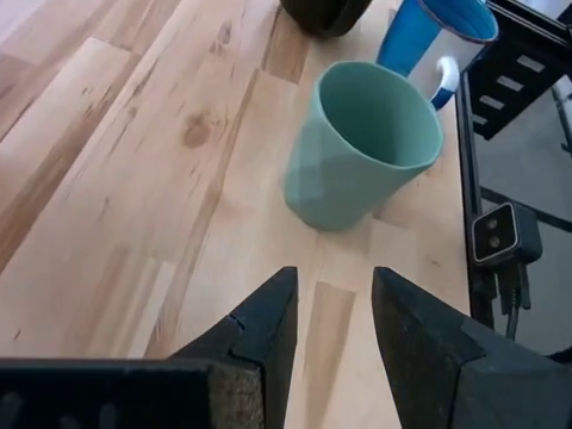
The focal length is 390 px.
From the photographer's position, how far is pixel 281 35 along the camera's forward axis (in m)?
0.402

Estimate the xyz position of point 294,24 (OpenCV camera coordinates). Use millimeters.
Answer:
(10, -206, 418)

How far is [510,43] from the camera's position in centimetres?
58.6

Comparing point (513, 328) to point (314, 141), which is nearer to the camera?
point (314, 141)

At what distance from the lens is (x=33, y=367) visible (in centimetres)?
3.5

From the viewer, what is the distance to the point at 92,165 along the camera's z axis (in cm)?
26.9

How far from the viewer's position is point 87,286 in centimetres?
23.0

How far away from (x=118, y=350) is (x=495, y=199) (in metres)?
1.829

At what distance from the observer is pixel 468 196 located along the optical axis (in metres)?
0.368

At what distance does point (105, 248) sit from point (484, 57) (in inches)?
24.96

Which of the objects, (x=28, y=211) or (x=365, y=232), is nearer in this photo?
(x=28, y=211)

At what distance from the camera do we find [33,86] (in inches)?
11.19

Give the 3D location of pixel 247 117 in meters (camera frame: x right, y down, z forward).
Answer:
(-0.032, -0.083, 0.333)

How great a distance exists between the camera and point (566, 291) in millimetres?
1584

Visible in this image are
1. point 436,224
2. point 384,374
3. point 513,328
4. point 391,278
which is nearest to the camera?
point 391,278

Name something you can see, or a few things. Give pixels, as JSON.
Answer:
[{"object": "green mug", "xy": [361, 143]}]

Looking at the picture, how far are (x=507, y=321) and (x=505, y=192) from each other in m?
1.728

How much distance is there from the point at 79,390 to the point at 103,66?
333 millimetres
